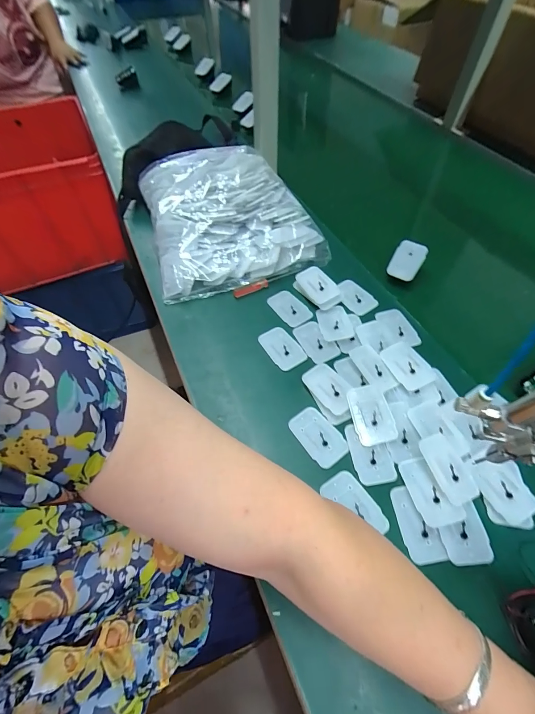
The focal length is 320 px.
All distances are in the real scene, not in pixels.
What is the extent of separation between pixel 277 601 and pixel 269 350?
28.2 centimetres

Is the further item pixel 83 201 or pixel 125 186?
pixel 83 201

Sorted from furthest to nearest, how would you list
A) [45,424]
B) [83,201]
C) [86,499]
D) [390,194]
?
[390,194] > [83,201] > [86,499] > [45,424]

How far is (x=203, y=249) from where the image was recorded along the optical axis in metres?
0.52

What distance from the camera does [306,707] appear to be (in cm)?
25.8

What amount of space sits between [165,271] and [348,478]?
399mm

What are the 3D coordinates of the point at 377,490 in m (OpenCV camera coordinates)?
(0.119, 0.145, 0.348)

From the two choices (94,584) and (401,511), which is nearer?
(94,584)

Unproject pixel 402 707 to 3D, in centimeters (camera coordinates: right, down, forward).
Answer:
(10.8, 28.0, 25.7)

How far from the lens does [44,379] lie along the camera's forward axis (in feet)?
0.48

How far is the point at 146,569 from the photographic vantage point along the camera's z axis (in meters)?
0.22

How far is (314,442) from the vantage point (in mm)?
379

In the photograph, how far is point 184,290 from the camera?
492 mm

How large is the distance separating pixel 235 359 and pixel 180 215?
10.22 inches

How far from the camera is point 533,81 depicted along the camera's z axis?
0.72m

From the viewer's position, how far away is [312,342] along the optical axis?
0.46 m

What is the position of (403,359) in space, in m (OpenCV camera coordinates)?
(0.178, 0.003, 0.422)

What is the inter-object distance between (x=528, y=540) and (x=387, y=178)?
1.56 metres

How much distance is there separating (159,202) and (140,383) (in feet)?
1.39

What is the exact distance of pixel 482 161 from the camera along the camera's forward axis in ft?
2.97

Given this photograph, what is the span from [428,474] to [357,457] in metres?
0.08

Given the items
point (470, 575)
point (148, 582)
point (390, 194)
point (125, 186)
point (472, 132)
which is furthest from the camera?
point (390, 194)

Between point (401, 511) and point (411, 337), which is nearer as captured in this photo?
point (401, 511)
